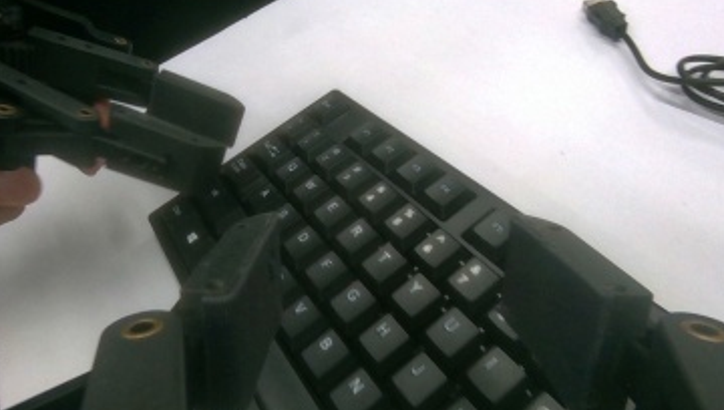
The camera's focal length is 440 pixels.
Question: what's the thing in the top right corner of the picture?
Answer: it's a coiled black cable with a metal connector on its end.

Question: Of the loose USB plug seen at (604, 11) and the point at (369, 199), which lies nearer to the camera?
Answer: The point at (369, 199).

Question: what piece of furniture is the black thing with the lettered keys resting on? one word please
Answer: table

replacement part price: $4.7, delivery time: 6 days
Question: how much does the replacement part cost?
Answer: $4.7

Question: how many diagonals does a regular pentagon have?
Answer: five diagonals

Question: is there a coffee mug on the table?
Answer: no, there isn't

